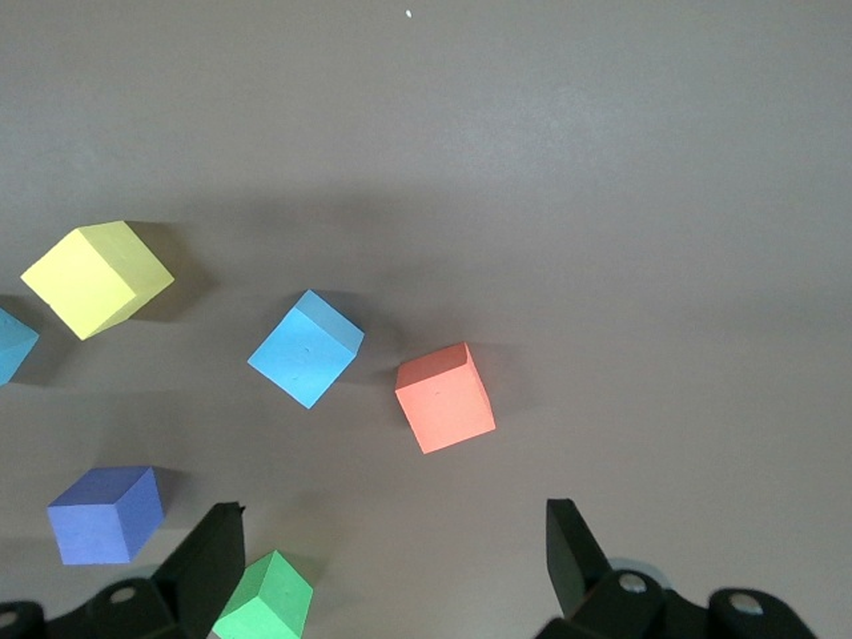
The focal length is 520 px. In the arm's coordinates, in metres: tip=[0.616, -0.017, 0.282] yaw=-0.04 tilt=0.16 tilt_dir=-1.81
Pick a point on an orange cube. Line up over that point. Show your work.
Orange cube: pixel (445, 397)
Where the gripper would land: (422, 302)
Offset right in the image: about 0.019 m
Offset up in the image: about -0.063 m
Image right, in the arm's axes = (cos(yaw), sin(yaw)) = (cos(-0.04), sin(-0.04)) = (0.999, -0.040)
Image up, in the arm's axes = (-sin(yaw), cos(yaw)) = (0.040, 0.999)
Move = offset right * image right + offset up * image up = 0.019 * (0.999, -0.040) + (-0.063) * (0.040, 0.999) = (0.016, -0.064) m
New position = tip + move = (0.616, -0.017) + (0.016, -0.064) = (0.632, -0.081) m
Distance to move = sqrt(0.016^2 + (-0.064)^2) = 0.066 m
Lined up already (within 0.02 m)? 0.066 >= 0.02, so no
